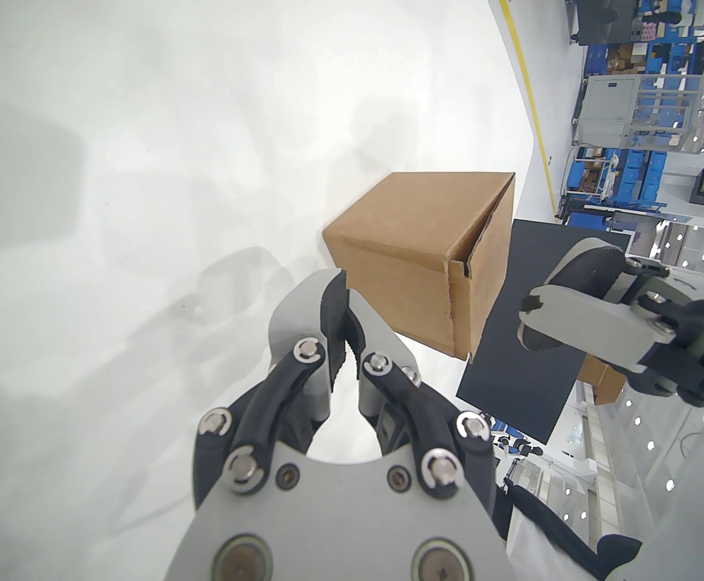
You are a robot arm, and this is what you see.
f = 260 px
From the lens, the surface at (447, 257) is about 4.3 inches away.
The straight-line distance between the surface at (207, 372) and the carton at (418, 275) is 4.5 inches.
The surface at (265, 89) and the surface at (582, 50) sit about 239.9 inches from each other.
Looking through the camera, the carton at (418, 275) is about 5.0 inches away.
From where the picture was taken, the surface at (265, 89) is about 4.4 inches away.
